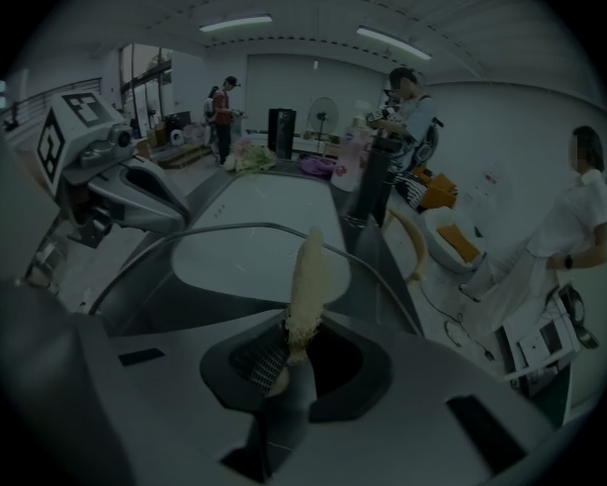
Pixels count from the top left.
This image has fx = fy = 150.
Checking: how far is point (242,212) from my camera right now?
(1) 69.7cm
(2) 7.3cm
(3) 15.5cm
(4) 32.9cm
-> 4
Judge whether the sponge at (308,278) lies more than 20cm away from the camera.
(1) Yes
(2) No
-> 2
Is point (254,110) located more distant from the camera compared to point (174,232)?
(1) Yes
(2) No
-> 1
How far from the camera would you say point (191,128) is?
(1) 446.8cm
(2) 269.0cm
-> 2
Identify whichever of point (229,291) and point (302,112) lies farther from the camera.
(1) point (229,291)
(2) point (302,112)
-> 2
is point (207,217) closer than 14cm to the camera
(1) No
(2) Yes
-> 1
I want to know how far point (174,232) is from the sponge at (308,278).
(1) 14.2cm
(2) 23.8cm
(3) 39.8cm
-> 1
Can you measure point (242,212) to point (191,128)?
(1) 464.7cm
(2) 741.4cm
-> 1
